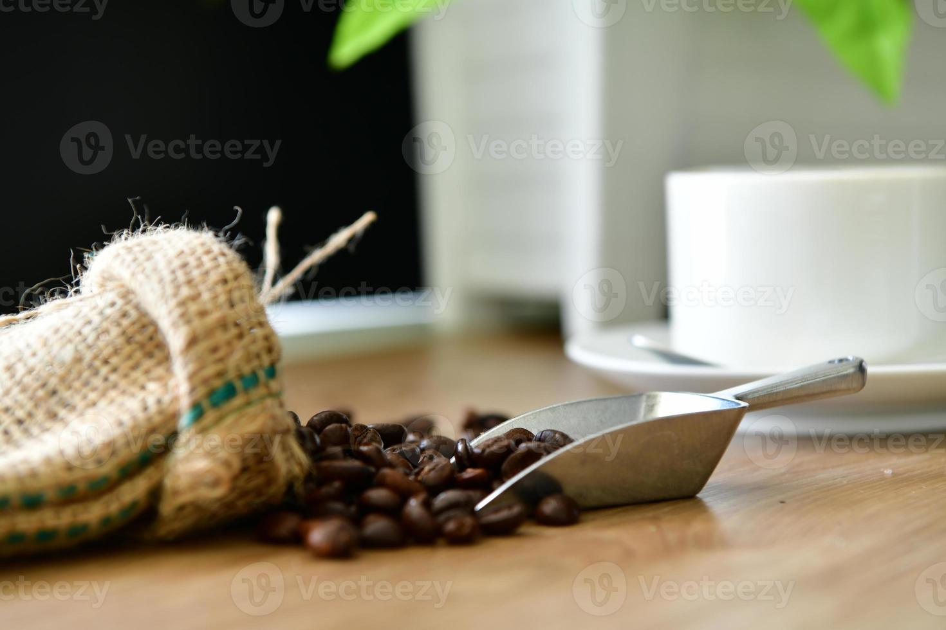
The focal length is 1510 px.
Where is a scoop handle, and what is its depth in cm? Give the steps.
Position in the image: (801, 384)
Edge pixels: (712, 394), (865, 371)
Size in the image = √((865 - 712)² + (394 - 371)²) = 155 px
Actual size ≈ 3.5 cm
Depth = focal length · actual size / size in the image = 1510 · 3.5 / 155 = 34.1 cm
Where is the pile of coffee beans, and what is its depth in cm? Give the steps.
Position in the image: (408, 485)
Edge pixels: (260, 521), (569, 442)
Size in the image = √((569 - 260)² + (521 - 442)²) = 319 px
Actual size ≈ 6.7 cm
Depth = focal length · actual size / size in the image = 1510 · 6.7 / 319 = 31.7 cm
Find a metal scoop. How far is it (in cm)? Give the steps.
Position in the image: (654, 436)
Edge pixels: (476, 507), (865, 374)
Size in the image = √((865 - 476)² + (507 - 374)²) = 411 px
Actual size ≈ 8.9 cm
Depth = focal length · actual size / size in the image = 1510 · 8.9 / 411 = 32.7 cm
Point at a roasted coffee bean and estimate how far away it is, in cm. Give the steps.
Position in the image: (345, 472)
Edge pixels: (315, 468), (374, 475)
Size in the image = √((374 - 315)² + (475 - 468)²) = 59 px
Actual size ≈ 1.2 cm
Depth = focal length · actual size / size in the image = 1510 · 1.2 / 59 = 30.7 cm
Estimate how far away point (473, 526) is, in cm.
30.4
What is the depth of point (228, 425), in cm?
29.2
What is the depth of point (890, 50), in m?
0.443
